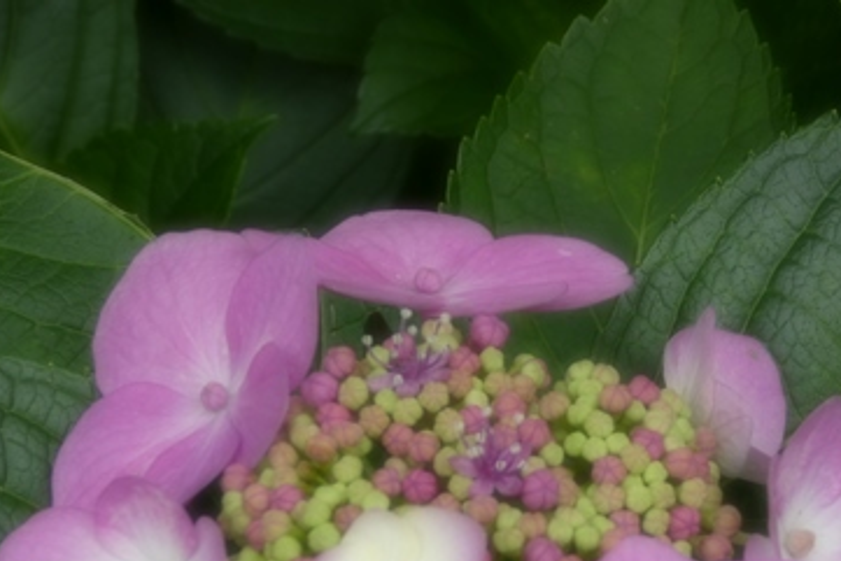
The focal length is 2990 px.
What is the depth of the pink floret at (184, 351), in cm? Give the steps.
Edges: (265, 231), (182, 504)
Physical size ≈ 4.2 cm
Apparent size = sqrt((265 - 182)^2 + (504 - 231)^2) = 285 px
Depth = focal length * physical size / apparent size = 2990 * 4.2 / 285 = 44.1 cm
